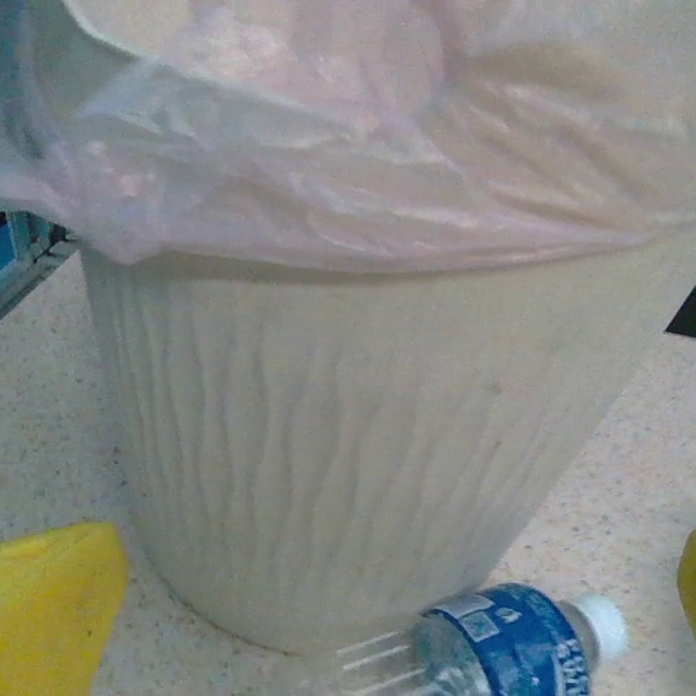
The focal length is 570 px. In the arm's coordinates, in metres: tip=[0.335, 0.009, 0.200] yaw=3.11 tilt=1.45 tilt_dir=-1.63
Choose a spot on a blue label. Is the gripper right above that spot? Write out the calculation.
Blue label: pixel (527, 645)
Where the gripper would land: below the image
Error right in the image ≈ 0.078 m
Error up in the image ≈ 0.059 m
Image right, in the arm's axes = (cos(yaw), sin(yaw)) = (cos(3.11), sin(3.11)) = (-1.000, 0.032)
Image up, in the arm's axes = (-sin(yaw), cos(yaw)) = (-0.032, -1.000)
Move = error right · image right + error up · image up = 0.078 · (-1.000, 0.032) + 0.059 · (-0.032, -1.000) = (-0.080, -0.057) m
New position = tip + move = (0.335, 0.009) + (-0.080, -0.057) = (0.255, -0.048) m
Length of the move = √((-0.080)² + (-0.057)²) = 0.098 m
Lined up (within 0.02 m)? 0.098 ≥ 0.02, so no
